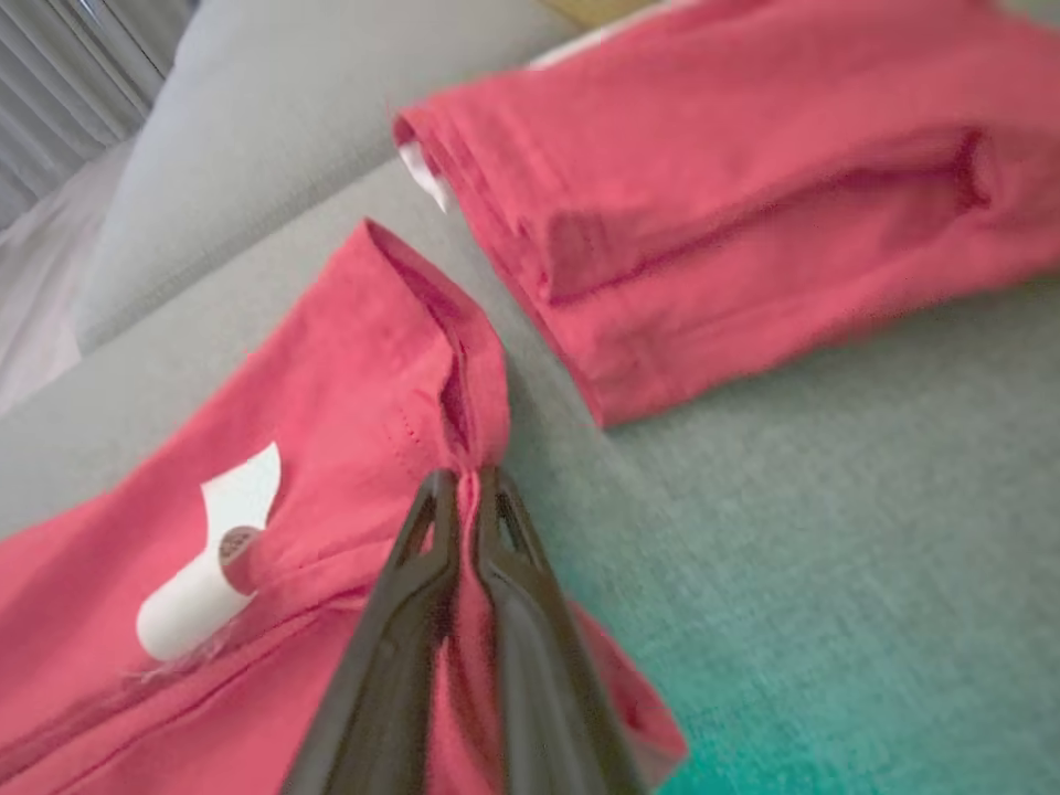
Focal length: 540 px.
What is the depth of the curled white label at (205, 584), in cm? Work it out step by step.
Physical span ≈ 5.4 cm
Endpoints: (166, 662), (276, 445)
Span in pixels = sqrt((276 - 166)^2 + (662 - 445)^2) = 243 px
Depth = focal length * physical span / span in pixels = 540 * 5.4 / 243 = 12.0 cm
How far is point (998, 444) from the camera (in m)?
0.102
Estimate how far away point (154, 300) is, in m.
0.469
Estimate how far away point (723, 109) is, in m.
0.128
